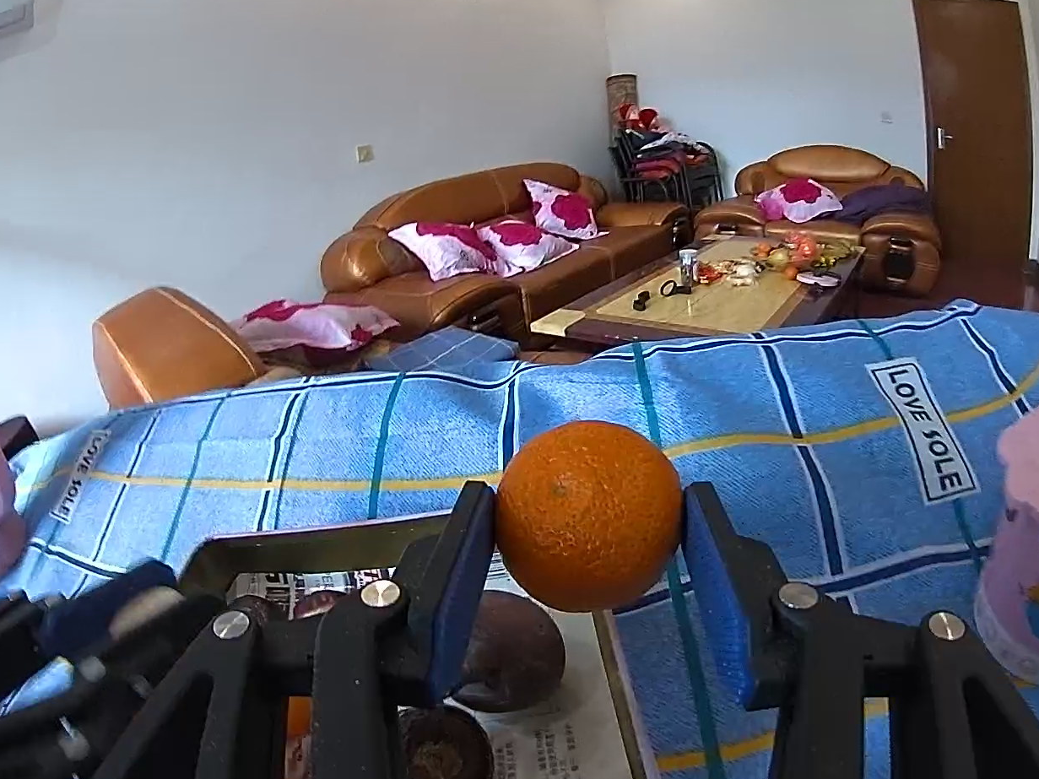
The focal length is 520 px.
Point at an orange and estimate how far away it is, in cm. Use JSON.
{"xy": [589, 496], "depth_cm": 10.7}
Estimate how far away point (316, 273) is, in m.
2.312
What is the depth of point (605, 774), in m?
0.134
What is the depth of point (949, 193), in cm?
297.7
